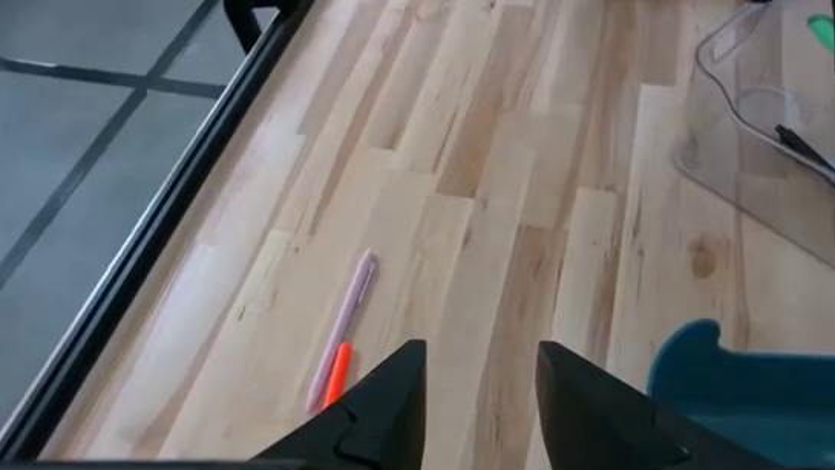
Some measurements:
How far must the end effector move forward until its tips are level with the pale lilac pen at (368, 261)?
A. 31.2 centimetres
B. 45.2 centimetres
A.
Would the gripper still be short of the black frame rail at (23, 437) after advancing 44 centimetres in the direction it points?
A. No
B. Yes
A.
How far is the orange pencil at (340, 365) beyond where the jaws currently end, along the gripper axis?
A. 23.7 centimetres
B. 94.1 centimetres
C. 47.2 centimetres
A.
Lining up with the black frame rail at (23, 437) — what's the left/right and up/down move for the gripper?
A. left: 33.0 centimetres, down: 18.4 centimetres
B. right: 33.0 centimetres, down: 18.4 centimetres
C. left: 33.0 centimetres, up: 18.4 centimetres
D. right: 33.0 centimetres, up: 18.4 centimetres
A.
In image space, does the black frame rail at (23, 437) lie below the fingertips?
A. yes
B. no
A.
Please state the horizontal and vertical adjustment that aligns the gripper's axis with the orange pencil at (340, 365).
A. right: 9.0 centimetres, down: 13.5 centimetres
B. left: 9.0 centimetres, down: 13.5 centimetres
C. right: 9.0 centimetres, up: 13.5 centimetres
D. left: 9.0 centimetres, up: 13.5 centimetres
B.
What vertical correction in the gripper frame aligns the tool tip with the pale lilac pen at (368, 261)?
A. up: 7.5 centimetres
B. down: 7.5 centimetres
B.
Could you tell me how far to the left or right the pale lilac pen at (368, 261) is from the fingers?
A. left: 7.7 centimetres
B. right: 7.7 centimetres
A.
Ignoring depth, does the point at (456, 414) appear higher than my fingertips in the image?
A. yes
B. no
B.
